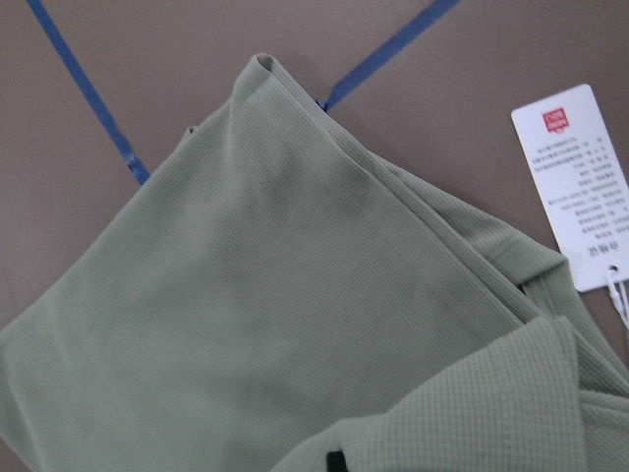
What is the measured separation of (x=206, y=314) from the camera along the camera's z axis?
290 millimetres

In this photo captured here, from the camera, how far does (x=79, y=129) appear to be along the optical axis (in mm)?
325

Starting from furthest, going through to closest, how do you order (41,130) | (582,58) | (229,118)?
(41,130), (229,118), (582,58)

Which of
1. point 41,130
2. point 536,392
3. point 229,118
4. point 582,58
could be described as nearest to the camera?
point 536,392

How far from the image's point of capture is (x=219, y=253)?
11.40 inches

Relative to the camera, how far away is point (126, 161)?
1.022ft

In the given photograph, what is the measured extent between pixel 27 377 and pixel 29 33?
0.844ft

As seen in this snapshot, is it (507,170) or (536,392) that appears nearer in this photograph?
(536,392)

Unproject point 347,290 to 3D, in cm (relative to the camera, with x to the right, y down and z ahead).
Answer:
(1.8, 3.3, 26.5)

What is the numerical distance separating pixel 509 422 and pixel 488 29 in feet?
0.68

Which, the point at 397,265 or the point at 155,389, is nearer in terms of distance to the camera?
the point at 397,265

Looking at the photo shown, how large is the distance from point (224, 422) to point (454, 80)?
247 mm

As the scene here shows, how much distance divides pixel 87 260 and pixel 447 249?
24.0cm

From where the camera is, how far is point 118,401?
30.5cm

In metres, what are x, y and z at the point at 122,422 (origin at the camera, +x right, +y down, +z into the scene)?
(-0.130, 0.126, 0.304)

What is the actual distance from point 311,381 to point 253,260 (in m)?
0.08

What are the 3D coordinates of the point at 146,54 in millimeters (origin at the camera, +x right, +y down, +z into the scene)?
(-116, -124, 313)

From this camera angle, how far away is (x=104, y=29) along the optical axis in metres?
0.33

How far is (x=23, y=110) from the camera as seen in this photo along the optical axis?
13.51 inches

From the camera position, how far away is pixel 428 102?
0.26 meters

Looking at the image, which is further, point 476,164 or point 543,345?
point 476,164

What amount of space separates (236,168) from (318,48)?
0.292 ft

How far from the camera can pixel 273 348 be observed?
10.93 inches
